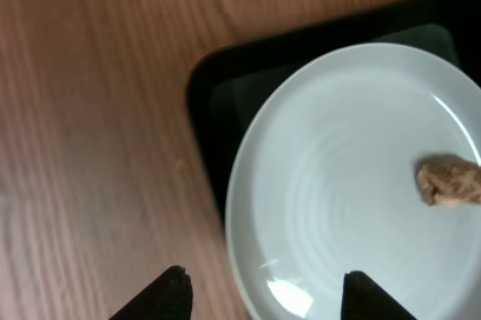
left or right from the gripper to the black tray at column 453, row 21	right
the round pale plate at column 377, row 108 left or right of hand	right
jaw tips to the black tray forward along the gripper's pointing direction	0.182 meters
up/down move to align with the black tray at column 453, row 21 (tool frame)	up by 0.039 meters
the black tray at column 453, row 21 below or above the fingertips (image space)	above
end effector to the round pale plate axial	0.155 meters
